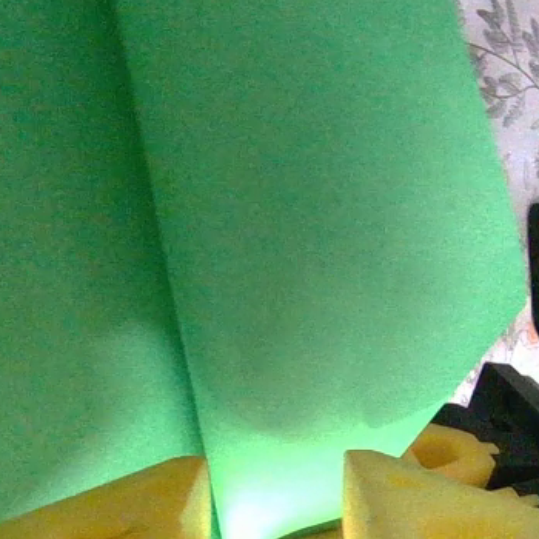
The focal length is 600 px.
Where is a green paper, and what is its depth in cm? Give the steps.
Position in the image: (333, 207)
Endpoints: (162, 236), (499, 168)
Apparent span = sqrt((499 - 162)^2 + (236 - 168)^2) = 344 px
Actual span ≈ 5.1 cm
Distance from the camera = focal length * actual span / apparent span = 600 * 5.1 / 344 = 8.9 cm
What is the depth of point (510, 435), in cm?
15.7
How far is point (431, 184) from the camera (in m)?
0.084
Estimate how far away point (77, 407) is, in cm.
9.8
